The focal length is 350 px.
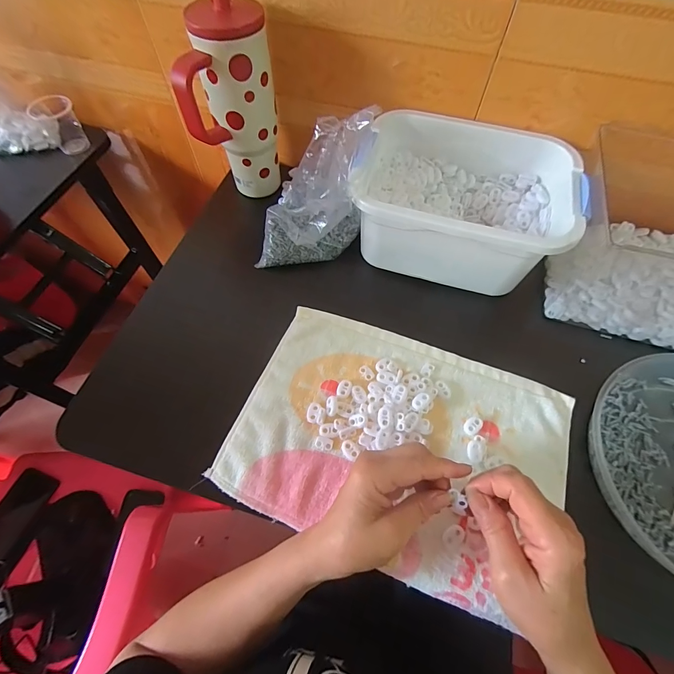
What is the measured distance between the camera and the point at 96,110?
0.630 m

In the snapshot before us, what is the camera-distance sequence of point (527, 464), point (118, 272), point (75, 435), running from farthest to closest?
point (118, 272)
point (75, 435)
point (527, 464)

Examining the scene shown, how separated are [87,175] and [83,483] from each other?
2.067ft

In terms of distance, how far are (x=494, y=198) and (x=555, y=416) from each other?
0.290m

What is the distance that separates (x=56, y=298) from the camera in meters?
1.104

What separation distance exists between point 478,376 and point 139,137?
27.87 inches

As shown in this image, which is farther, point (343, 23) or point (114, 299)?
point (114, 299)

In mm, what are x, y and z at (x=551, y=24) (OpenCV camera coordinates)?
(217, -317, 353)

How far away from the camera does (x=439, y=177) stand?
476 mm

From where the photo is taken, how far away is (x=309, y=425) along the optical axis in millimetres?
376

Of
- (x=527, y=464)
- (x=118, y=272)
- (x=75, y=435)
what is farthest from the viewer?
(x=118, y=272)

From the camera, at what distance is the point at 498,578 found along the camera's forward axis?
0.786 ft

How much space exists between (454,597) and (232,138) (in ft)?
1.868

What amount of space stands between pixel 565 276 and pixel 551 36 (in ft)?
0.870

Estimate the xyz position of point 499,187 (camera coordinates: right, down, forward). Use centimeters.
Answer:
(21.9, -20.1, 47.1)

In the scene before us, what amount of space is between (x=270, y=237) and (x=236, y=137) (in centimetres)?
13.3

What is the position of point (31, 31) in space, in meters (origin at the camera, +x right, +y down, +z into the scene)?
(-0.492, -0.491, 0.561)

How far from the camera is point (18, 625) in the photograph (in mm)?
652

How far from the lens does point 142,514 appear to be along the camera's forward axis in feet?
1.860

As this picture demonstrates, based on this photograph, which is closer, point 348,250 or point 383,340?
point 383,340

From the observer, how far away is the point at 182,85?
0.378 meters

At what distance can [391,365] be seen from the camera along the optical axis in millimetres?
403

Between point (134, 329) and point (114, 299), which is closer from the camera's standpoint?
point (134, 329)
